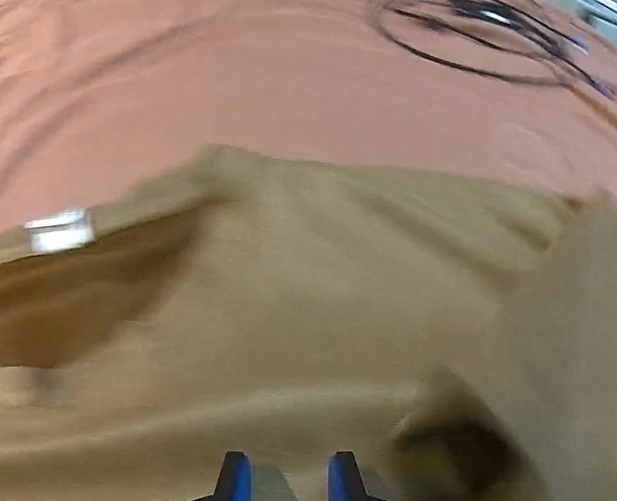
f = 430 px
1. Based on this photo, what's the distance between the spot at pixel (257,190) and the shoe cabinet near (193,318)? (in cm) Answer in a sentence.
I can't see the shoe cabinet here.
